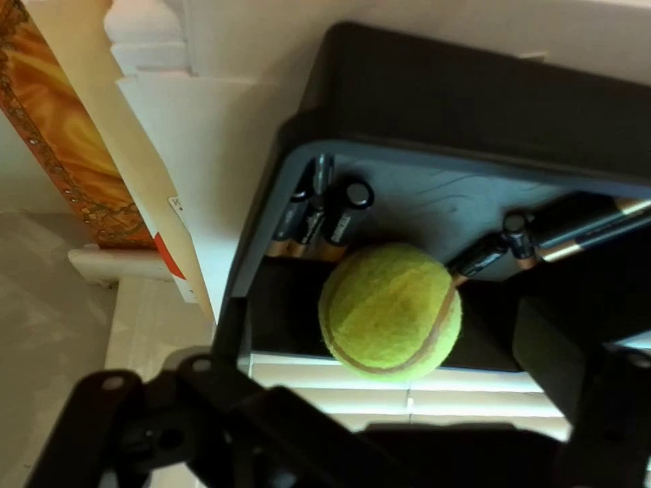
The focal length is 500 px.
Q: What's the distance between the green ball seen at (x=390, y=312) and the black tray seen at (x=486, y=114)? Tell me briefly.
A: Roughly 106 millimetres in a straight line.
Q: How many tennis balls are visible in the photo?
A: One
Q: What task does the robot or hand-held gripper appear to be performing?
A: Picking up or placing a ball
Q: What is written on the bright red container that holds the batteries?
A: The container holding the batteries is not bright red; it is black or dark grey.
